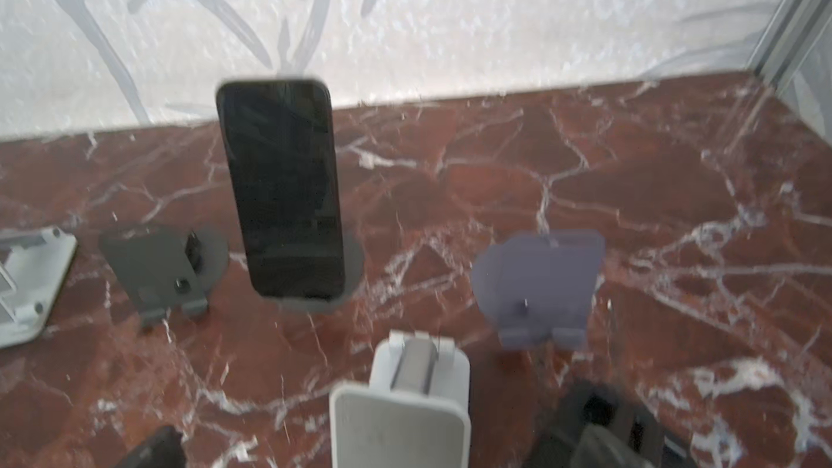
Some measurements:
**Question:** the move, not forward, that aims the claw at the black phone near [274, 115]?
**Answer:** Aligning the claw with the black phone near [274, 115] in the gripper's own frame takes 2.3 inches left and 1.2 inches up.

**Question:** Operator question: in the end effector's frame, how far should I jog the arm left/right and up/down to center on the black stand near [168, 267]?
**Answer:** To center the black stand near [168, 267] on the tool axis, the gripper moves 6.4 inches left and 3.5 inches down.

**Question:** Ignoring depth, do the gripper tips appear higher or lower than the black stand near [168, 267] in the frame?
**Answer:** The gripper tips are lower in the frame.

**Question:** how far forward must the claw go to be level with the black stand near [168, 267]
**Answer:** In the gripper's forward direction, the gap from the tips to the black stand near [168, 267] measures 8.2 inches.

